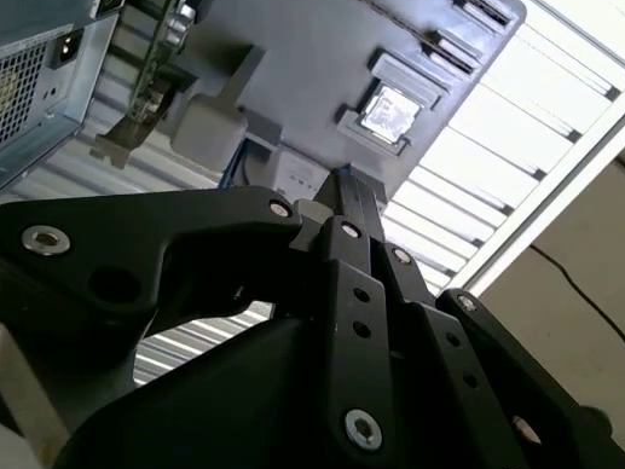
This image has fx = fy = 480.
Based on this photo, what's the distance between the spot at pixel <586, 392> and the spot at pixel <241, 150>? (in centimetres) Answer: About 189.2 cm.
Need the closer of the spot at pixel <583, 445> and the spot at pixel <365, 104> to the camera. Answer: The spot at pixel <583, 445>.
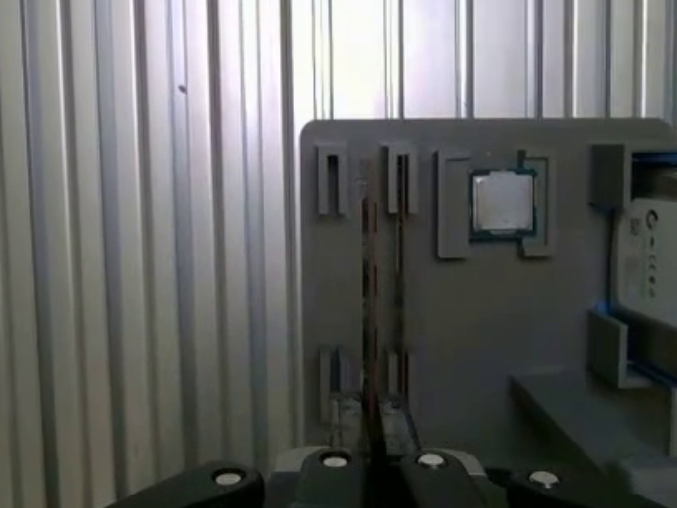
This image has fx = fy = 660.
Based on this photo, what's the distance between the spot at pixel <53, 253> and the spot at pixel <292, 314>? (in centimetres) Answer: About 13.7 cm.
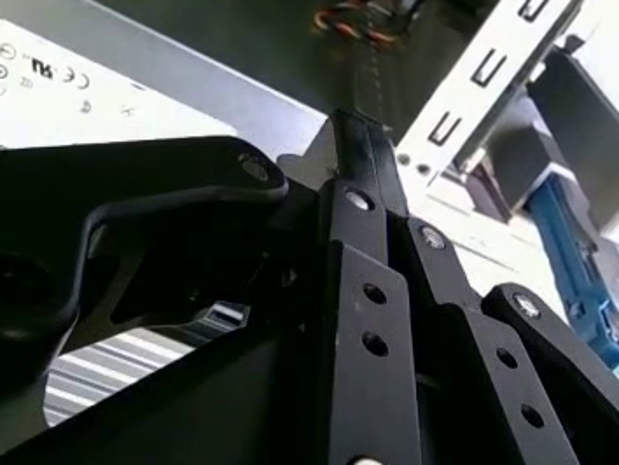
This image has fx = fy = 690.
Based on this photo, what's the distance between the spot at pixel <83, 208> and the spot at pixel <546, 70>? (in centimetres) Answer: About 32.5 cm.
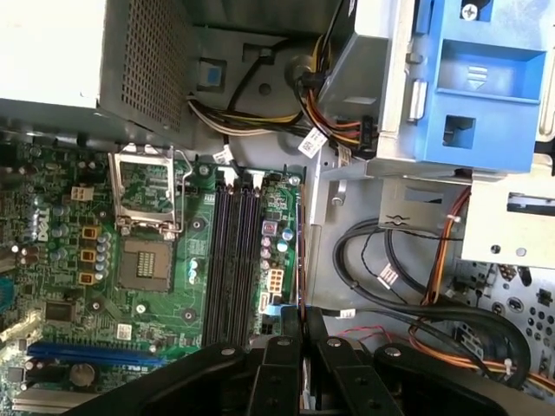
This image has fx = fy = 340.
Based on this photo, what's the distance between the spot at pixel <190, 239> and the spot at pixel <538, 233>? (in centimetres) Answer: About 22.5 cm.
